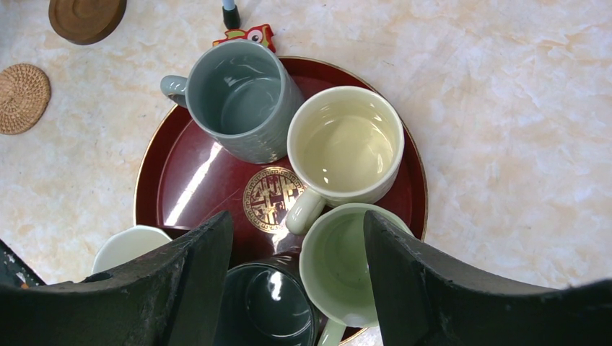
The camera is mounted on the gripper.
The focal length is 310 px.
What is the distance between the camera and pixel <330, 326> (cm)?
22.8 cm
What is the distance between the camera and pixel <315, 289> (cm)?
23.1 cm
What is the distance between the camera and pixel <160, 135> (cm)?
34.8 cm
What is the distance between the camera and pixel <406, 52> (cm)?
33.8 cm
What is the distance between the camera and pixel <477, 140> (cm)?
31.1 cm
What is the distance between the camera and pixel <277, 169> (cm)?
33.8 cm
